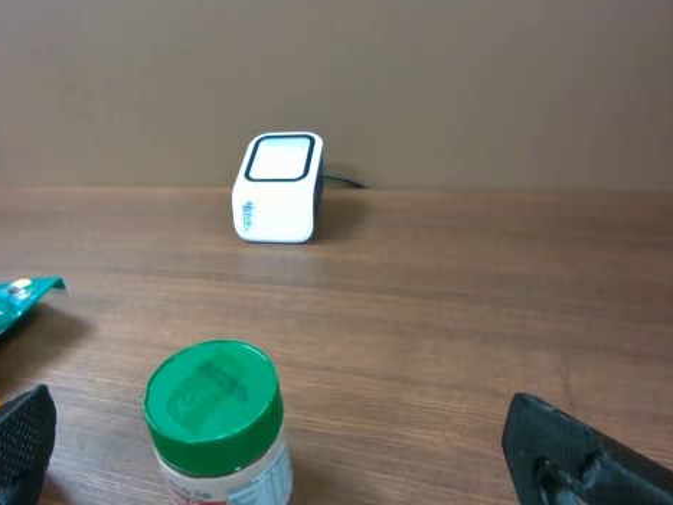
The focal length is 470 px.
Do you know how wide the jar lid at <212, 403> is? 61 millimeters
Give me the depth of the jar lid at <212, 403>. 215 millimeters
